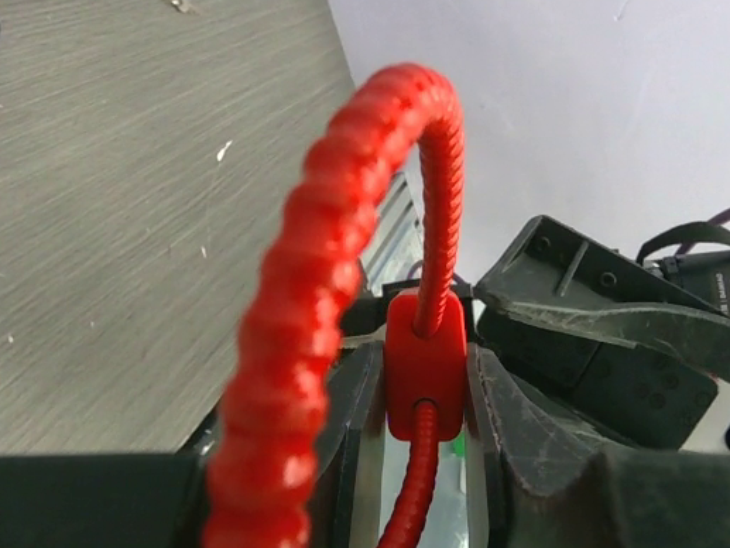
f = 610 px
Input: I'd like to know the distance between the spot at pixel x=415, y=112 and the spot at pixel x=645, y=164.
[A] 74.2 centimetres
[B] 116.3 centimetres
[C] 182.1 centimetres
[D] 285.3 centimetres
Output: A
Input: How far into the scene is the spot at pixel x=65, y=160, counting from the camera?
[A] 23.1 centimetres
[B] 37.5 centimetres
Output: B
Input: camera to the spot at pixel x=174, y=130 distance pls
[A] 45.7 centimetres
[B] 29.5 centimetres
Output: A
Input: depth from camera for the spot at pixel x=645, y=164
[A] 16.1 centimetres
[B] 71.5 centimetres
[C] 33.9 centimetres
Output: B
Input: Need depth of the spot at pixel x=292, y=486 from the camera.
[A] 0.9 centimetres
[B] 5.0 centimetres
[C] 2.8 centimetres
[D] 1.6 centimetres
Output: B
